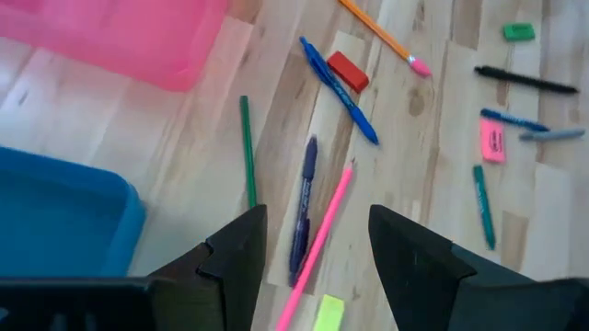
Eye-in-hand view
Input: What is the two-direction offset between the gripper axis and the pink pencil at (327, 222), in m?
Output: 0.02 meters to the right / 0.09 meters down
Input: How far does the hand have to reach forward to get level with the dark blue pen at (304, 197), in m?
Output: approximately 0.16 meters
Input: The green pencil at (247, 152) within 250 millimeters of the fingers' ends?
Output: yes
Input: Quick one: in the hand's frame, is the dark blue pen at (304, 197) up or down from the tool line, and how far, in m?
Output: 0.07 meters down
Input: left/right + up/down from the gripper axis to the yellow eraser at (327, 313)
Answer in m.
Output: 0.02 meters to the right / 0.16 meters down
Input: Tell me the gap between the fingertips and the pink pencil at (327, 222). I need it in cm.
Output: approximately 17 centimeters
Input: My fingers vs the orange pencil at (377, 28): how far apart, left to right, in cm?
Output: 8 centimeters to the right
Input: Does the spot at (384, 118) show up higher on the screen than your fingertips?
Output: yes
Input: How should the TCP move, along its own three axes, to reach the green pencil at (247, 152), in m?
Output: 0.06 meters to the left / 0.03 meters down / 0.18 meters forward
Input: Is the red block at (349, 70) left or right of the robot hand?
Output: right
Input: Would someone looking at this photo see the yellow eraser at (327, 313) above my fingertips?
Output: no
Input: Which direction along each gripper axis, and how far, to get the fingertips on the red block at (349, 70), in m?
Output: 0.05 meters to the right / 0.05 meters up / 0.24 meters forward
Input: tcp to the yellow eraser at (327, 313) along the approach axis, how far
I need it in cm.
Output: approximately 11 centimeters
